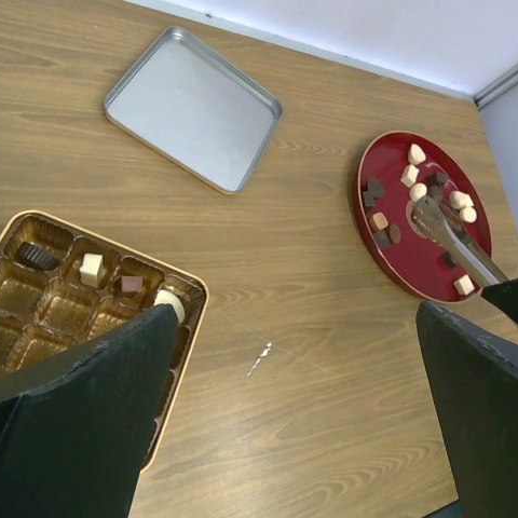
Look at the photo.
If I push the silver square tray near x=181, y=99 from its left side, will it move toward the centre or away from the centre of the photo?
toward the centre

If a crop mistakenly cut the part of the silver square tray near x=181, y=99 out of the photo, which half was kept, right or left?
right

